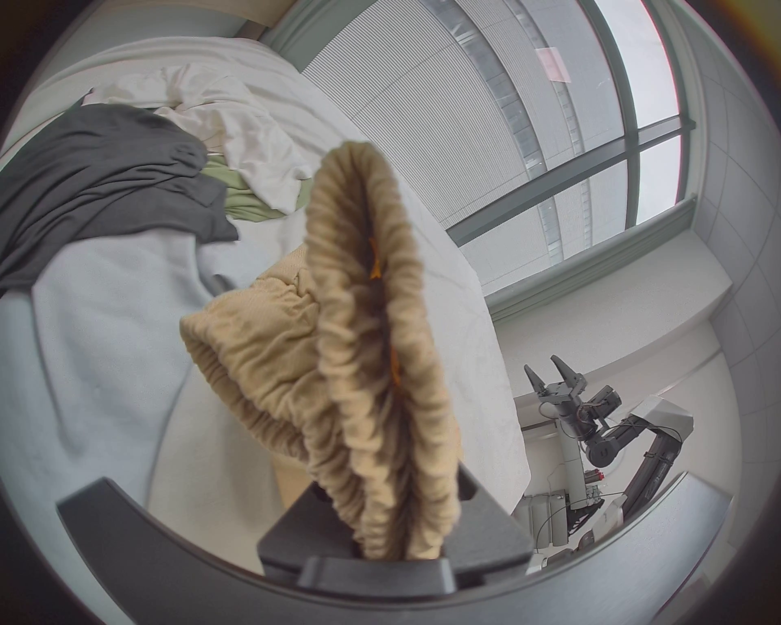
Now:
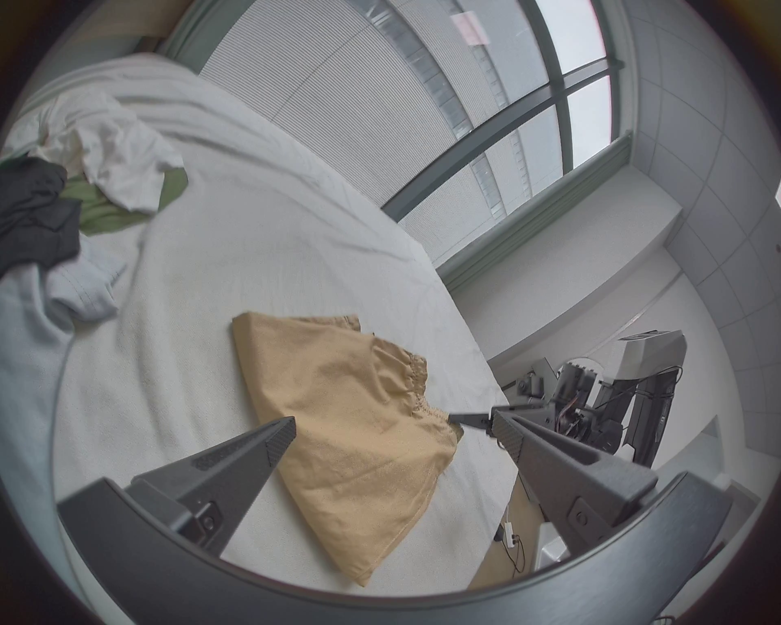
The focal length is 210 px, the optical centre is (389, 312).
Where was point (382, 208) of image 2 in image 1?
[447, 230]
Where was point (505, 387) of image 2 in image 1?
[524, 428]
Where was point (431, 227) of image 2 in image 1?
[489, 256]
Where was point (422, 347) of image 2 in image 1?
[465, 372]
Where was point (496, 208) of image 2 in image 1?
[553, 246]
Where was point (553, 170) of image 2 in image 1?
[616, 218]
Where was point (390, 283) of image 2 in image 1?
[448, 309]
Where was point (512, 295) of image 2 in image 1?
[553, 339]
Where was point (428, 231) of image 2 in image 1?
[484, 259]
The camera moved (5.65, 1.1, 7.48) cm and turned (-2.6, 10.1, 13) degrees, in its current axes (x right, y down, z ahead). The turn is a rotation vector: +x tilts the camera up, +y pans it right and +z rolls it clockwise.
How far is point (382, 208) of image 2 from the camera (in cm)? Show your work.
Match in image 1: (447, 230)
Lens distortion: small
Without the rotation = (447, 230) rotated by (2.6, -10.1, -13) degrees = (389, 214)
Shift in x = 389 - 382 = 7 px, too small to triangulate
Estimated depth ≈ 136.3 cm
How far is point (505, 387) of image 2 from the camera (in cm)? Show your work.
Match in image 1: (524, 428)
Lens distortion: too large to triangulate
Estimated depth ≈ 213.5 cm
